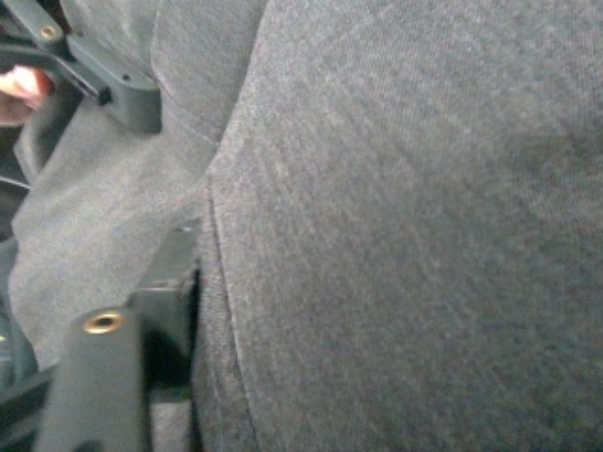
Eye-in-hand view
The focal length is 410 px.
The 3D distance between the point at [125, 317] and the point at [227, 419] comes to 0.025 m.
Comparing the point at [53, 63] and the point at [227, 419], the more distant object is the point at [53, 63].
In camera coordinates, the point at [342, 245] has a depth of 0.072 m.
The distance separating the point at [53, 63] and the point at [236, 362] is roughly 0.140 m.
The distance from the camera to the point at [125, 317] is 0.067 m.
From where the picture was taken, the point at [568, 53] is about 0.064 m away.
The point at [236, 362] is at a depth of 0.073 m.
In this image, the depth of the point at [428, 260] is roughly 0.066 m.
